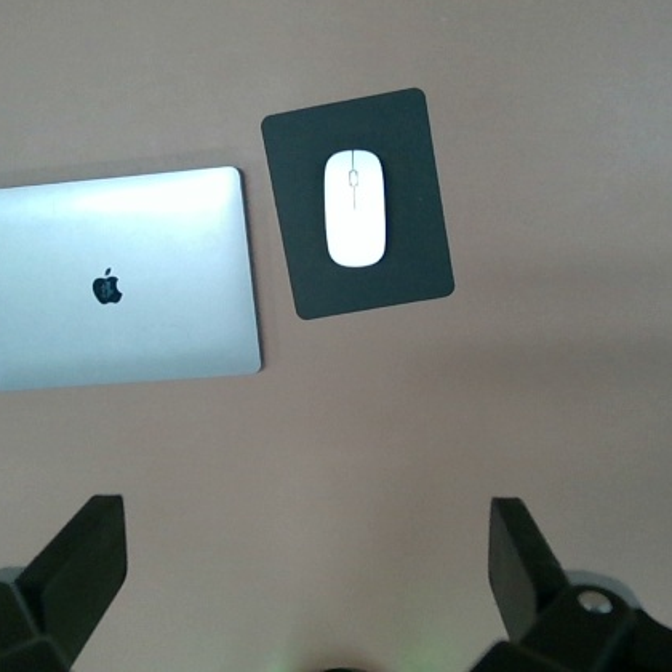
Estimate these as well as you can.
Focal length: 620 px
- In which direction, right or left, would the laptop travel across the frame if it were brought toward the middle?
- right
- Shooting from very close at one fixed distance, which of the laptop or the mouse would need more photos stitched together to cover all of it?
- the laptop
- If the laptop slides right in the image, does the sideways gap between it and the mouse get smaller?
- yes
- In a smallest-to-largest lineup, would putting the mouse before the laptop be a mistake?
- no
